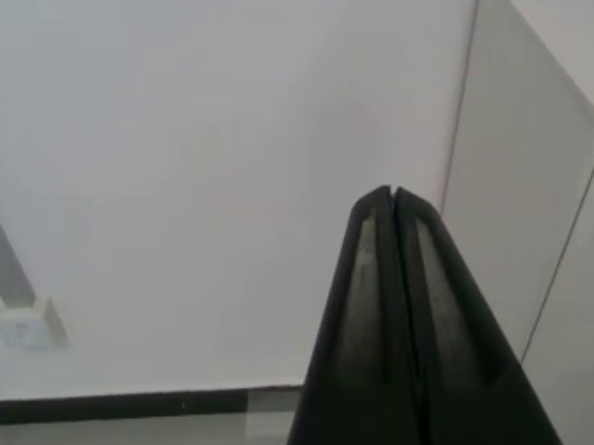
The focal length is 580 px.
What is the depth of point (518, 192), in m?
0.504
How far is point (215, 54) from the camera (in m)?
0.627
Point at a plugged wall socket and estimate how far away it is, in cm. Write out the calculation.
Position in the image: (31, 325)
Edge pixels: (2, 336), (58, 319)
Span in pixels = sqrt((58 - 2)^2 + (336 - 319)^2) = 59 px
Actual span ≈ 8.6 cm
Depth = focal length * actual span / span in pixels = 580 * 8.6 / 59 = 84.5 cm
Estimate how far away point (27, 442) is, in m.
1.023
